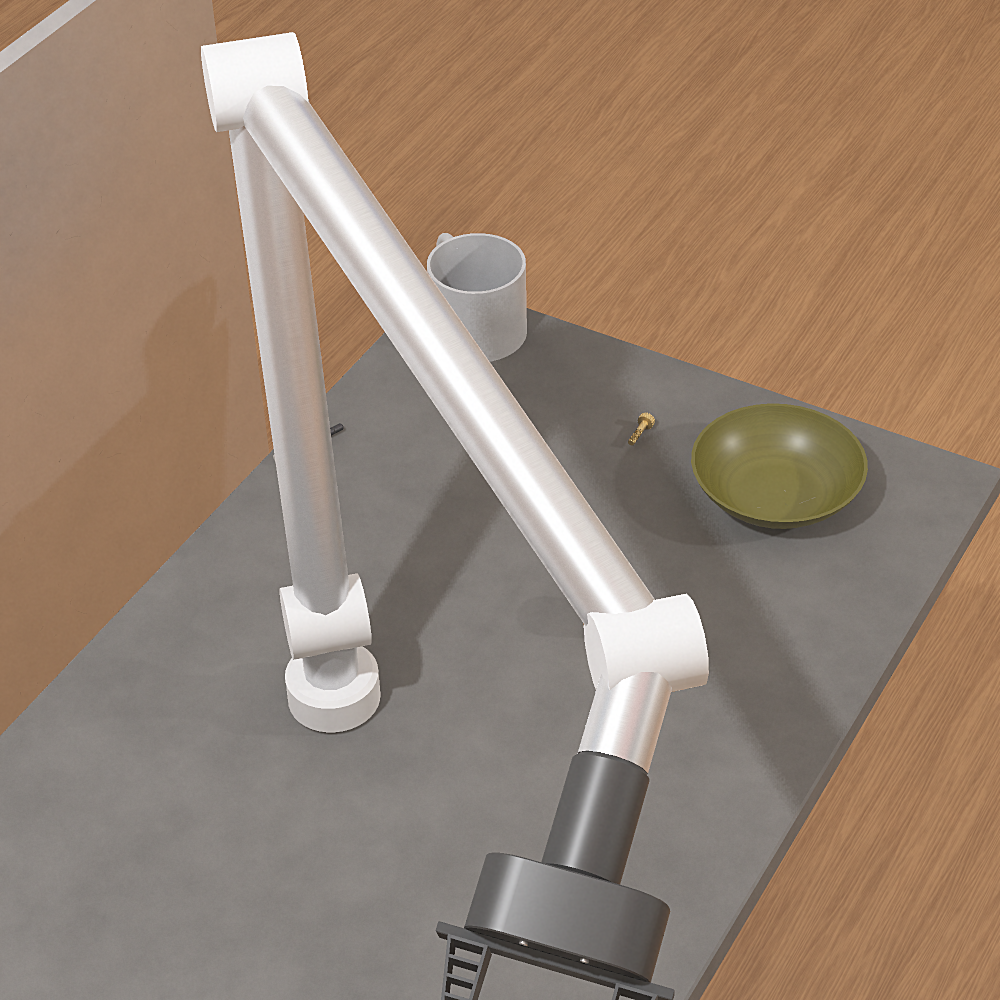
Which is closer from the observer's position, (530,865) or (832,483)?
(530,865)

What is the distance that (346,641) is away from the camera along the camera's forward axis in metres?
1.614

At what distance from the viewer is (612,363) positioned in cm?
197.8

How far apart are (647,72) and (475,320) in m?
1.921

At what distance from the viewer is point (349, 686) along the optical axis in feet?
5.436

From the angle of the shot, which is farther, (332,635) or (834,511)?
(834,511)

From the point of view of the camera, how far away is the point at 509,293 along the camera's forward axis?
6.375 ft

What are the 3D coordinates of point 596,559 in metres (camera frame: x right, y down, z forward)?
(0.055, 0.034, 1.260)

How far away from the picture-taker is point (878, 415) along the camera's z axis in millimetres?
3111

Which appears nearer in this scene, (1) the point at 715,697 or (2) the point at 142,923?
(2) the point at 142,923

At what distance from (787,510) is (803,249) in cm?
162.9

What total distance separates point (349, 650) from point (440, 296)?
0.398 metres

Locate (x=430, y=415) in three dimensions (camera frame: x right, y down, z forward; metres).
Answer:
(-0.061, -0.074, 1.932)

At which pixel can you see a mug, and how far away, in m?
(478, 272), 2.020 m

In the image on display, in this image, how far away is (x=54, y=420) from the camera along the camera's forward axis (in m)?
2.020

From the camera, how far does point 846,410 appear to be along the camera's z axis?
10.237 feet

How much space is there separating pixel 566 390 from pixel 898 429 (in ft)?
4.070

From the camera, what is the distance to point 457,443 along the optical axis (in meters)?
1.905
